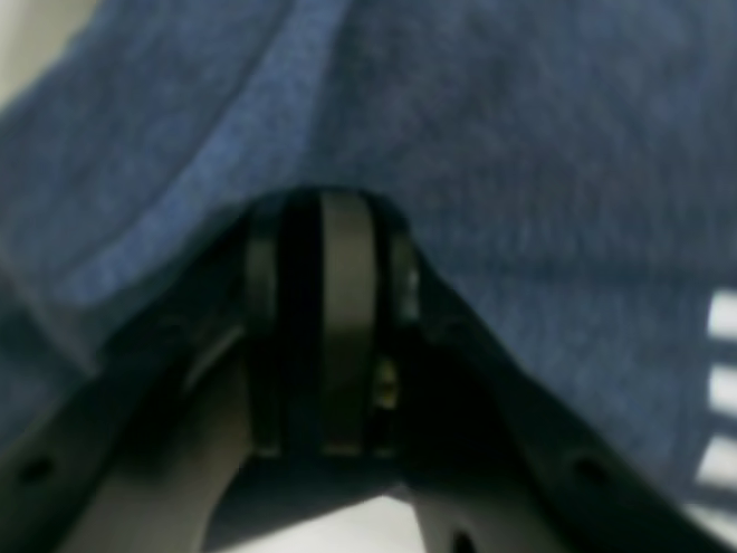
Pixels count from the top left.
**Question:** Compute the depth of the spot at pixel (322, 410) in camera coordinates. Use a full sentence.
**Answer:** Seen from the camera, the spot at pixel (322, 410) lies at a depth of 10 centimeters.

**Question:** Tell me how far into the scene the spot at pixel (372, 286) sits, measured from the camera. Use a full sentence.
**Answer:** Looking through the camera, the spot at pixel (372, 286) is about 9 centimeters away.

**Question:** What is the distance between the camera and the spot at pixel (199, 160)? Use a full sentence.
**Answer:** The estimated depth of the spot at pixel (199, 160) from the camera is 10 centimeters.

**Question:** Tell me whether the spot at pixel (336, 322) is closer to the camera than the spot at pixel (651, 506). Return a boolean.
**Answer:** False

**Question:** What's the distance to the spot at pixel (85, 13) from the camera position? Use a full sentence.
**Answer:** Seen from the camera, the spot at pixel (85, 13) lies at a depth of 11 centimeters.

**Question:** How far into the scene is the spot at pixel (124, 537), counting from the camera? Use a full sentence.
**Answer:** Looking through the camera, the spot at pixel (124, 537) is about 6 centimeters away.

